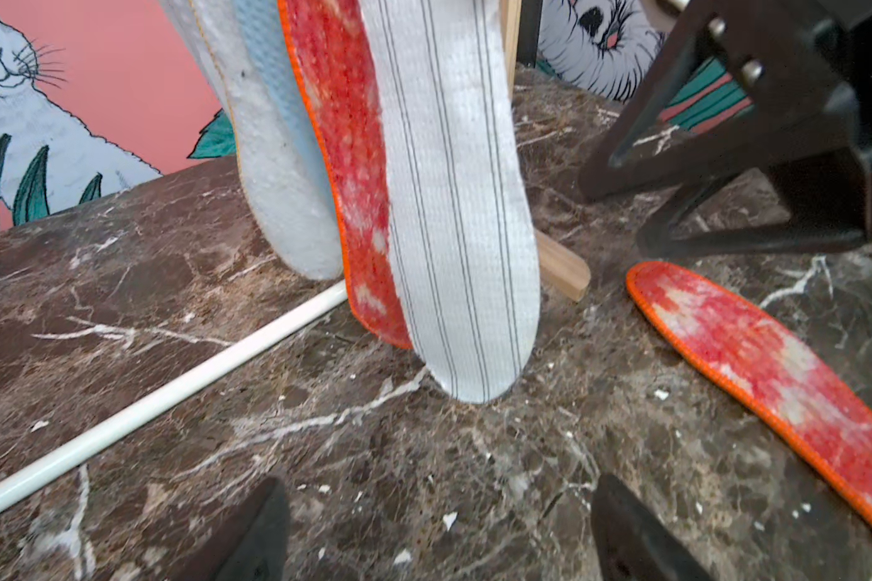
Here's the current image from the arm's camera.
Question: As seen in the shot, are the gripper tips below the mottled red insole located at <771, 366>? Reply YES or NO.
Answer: YES.

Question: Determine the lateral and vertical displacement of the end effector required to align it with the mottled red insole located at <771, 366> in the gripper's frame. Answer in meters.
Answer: Right by 0.212 meters / down by 0.091 meters.

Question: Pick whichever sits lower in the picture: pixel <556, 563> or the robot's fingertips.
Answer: Pixel <556, 563>.

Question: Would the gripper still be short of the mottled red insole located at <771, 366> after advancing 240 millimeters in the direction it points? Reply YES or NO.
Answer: NO.

